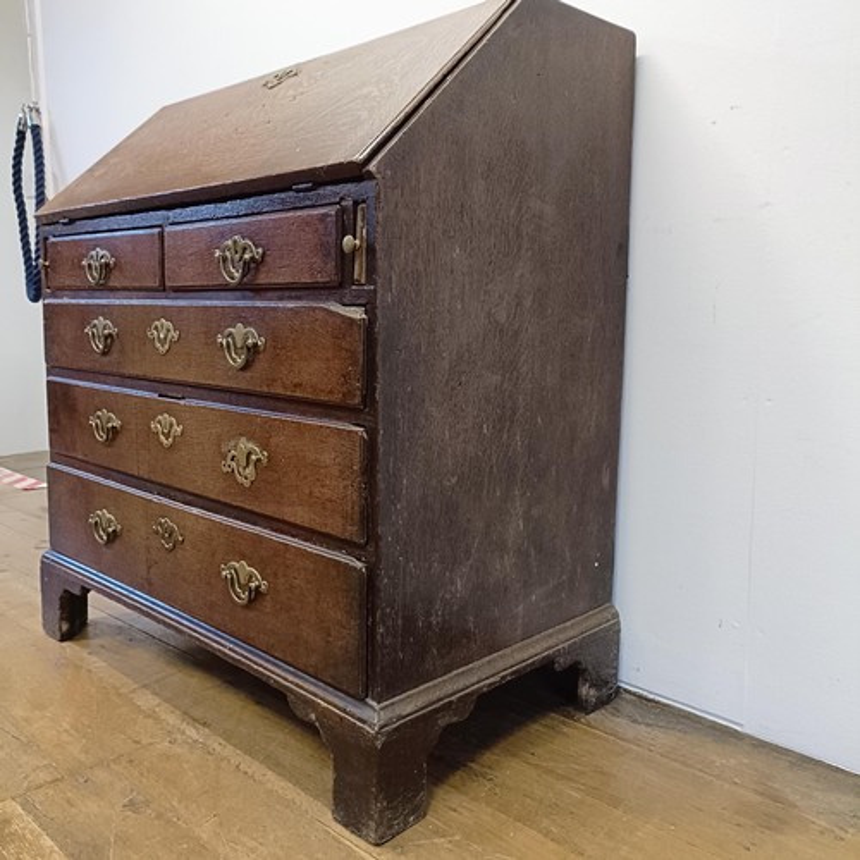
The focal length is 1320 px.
> Please tell me the depth of the top drawer at (257,251) as seen from the camera. A rough figure will do. Tell me briefly.
Depth: 230 cm.
> The blue rope is how far from the camera? A rough figure will do. Tell me briefly.
428 cm.
> Along the viewing direction, how far away is the drawer front at (217,346)? A rough figure will do. Tell me briefly.
Depth: 243 cm.
> How far does the camera sit from the spot at (635,501)? A rough figure will do. Tell me briefly.
Depth: 269 cm.
